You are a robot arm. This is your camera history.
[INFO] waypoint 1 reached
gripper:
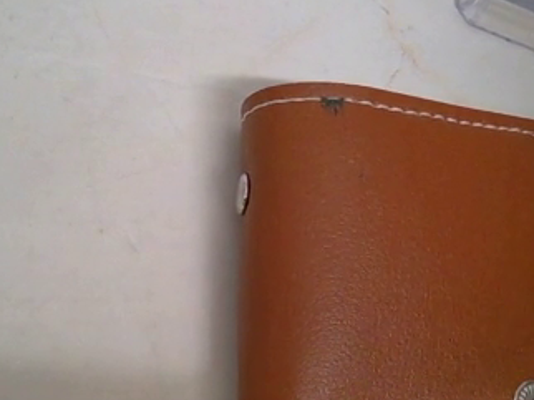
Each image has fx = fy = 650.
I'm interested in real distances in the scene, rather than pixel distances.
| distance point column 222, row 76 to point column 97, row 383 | 5.8 cm |
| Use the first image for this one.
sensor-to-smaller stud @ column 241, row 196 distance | 10.7 cm |
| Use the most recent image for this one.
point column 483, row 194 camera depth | 11.5 cm |
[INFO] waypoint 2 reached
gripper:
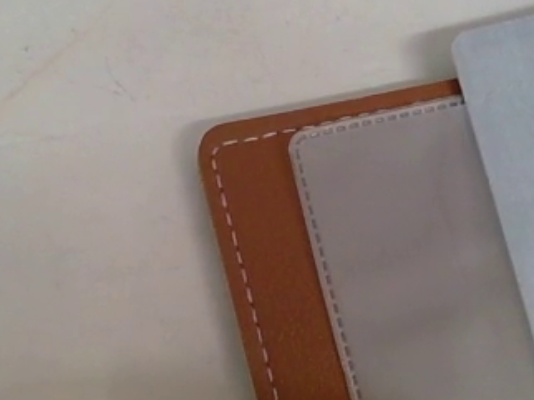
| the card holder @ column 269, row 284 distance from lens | 10.0 cm |
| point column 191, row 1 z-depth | 11.3 cm |
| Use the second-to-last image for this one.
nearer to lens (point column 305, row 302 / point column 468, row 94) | Point column 305, row 302 |
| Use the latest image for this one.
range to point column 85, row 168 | 10.3 cm |
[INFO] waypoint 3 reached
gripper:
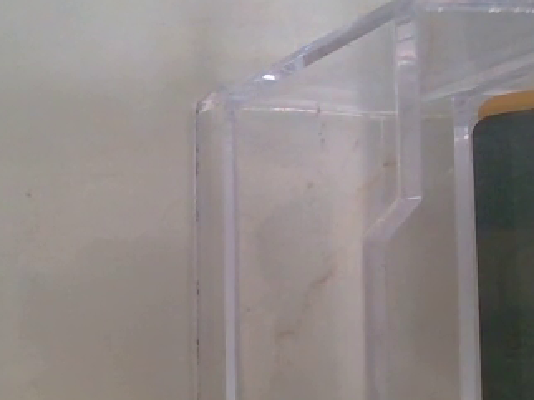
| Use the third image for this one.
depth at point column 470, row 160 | 12.3 cm |
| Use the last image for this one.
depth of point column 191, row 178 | 11.1 cm |
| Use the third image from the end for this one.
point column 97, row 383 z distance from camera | 9.3 cm |
